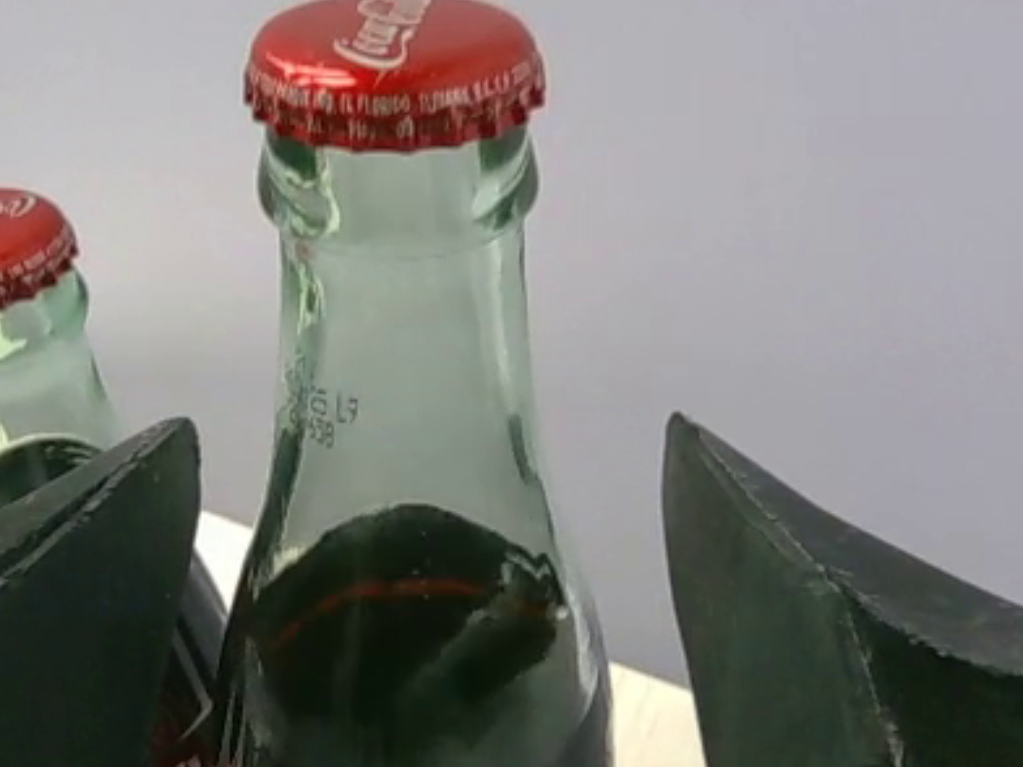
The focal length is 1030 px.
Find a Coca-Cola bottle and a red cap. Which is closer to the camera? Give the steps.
Coca-Cola bottle: pixel (416, 669), depth: about 12.4 cm
Red cap: pixel (403, 74), depth: about 8.9 cm
Depths: 8.9 < 12.4
Closer to the camera: red cap
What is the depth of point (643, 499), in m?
0.50
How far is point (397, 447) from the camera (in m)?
0.12
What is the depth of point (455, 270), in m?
0.10
